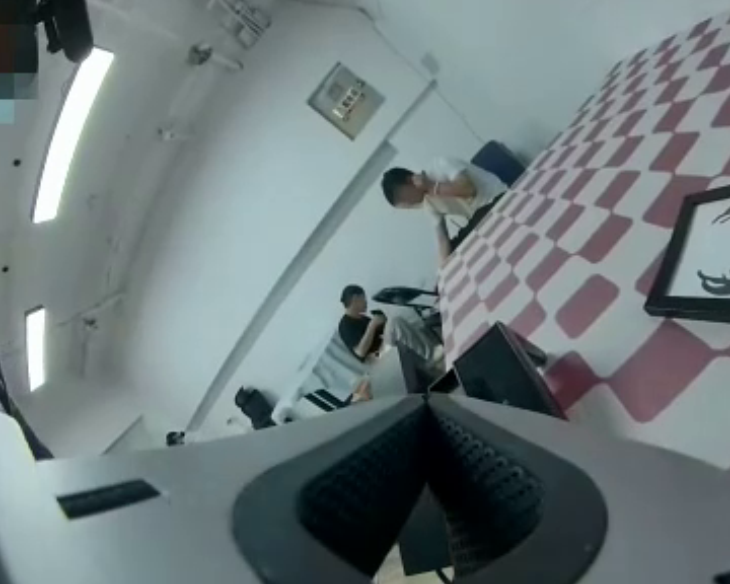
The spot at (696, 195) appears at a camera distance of 0.197 m.
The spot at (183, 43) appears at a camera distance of 1.805 m.
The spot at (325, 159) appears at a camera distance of 2.590 m.
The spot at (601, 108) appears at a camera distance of 0.576 m.
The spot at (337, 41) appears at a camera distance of 2.159 m.
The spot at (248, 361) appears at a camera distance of 3.602 m.
